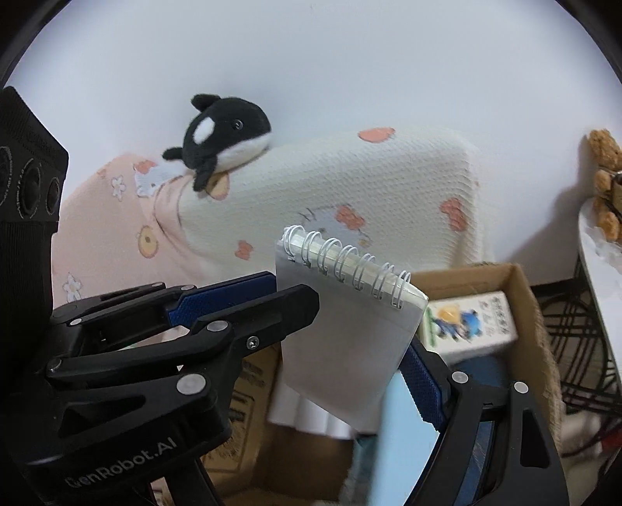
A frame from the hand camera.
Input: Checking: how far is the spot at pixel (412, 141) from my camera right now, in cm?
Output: 26.8cm
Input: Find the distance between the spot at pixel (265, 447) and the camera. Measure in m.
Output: 0.241m
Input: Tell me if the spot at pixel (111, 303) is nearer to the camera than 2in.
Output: no
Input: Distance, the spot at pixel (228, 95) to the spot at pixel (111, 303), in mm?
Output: 428mm
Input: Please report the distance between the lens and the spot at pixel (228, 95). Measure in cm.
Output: 34.6cm
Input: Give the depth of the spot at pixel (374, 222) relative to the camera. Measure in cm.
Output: 35.9cm
